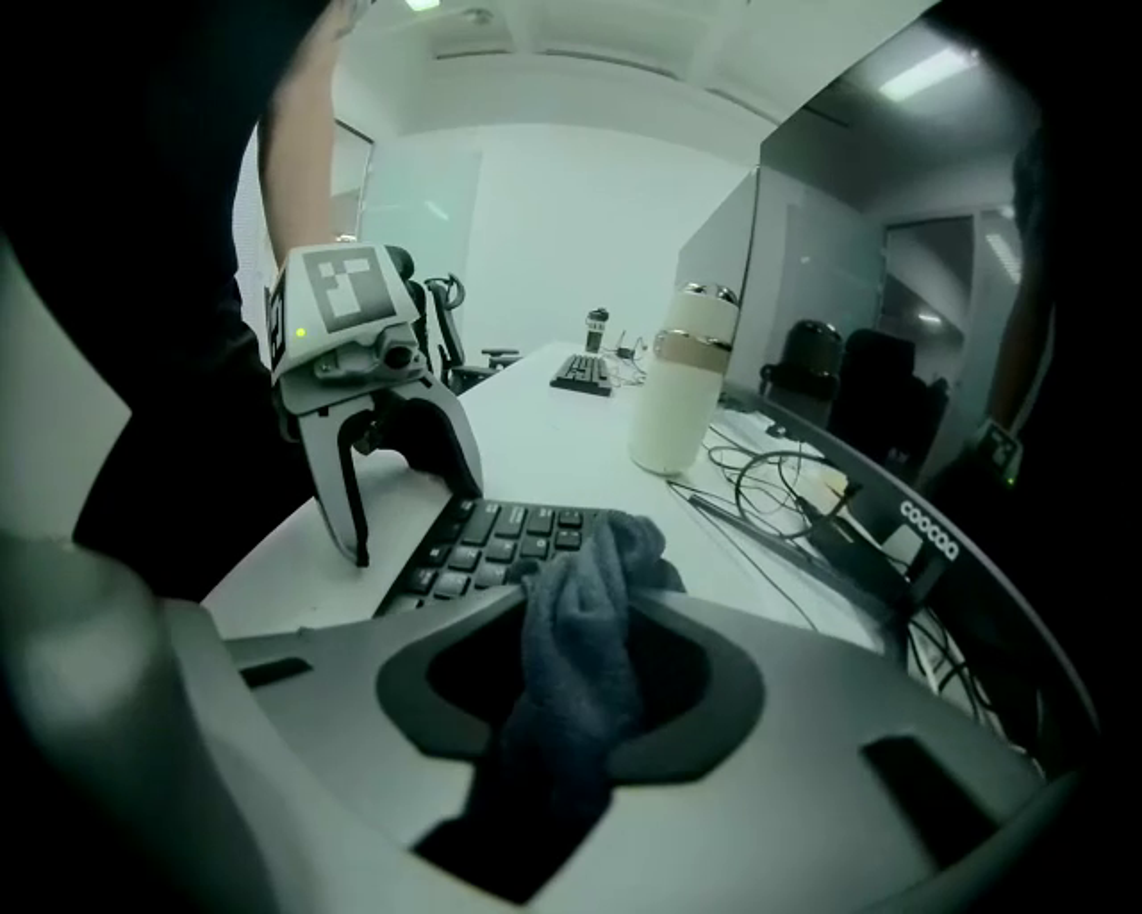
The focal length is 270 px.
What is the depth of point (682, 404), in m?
0.264
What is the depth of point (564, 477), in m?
0.271
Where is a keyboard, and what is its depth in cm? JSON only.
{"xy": [568, 379], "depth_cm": 57.8}
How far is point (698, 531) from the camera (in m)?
0.223
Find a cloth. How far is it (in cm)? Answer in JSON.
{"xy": [596, 686], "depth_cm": 8.7}
